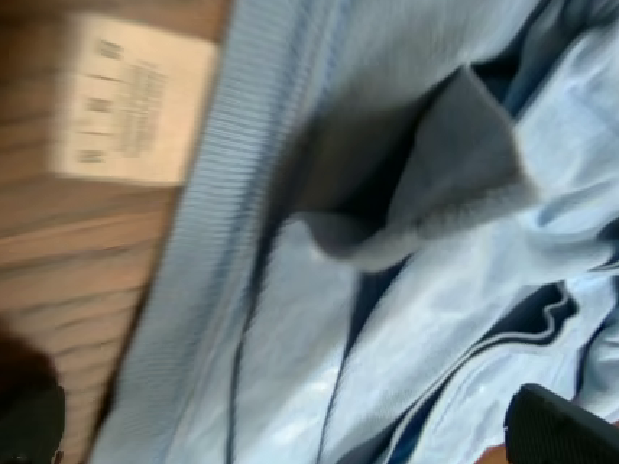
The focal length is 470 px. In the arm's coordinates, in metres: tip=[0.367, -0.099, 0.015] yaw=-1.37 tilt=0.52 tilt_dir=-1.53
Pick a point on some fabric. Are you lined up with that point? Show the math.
Fabric: at (551, 146)
Where the gripper would land: (233, 325)
Offset right in the image ≈ 0.078 m
Offset up in the image ≈ 0.039 m
Image right, in the arm's axes = (cos(yaw), sin(yaw)) = (cos(-1.37), sin(-1.37)) = (0.199, -0.980)
Image up, in the arm's axes = (-sin(yaw), cos(yaw)) = (0.980, 0.199)
Move = offset right · image right + offset up · image up = 0.078 · (0.199, -0.980) + 0.039 · (0.980, 0.199) = (0.054, -0.069) m
Goal = tip + move = (0.367, -0.099) + (0.054, -0.069) = (0.421, -0.168) m
Distance to move = √(0.054² + (-0.069)²) = 0.088 m
Lined up (within 0.02 m)? 0.088 ≥ 0.02, so no
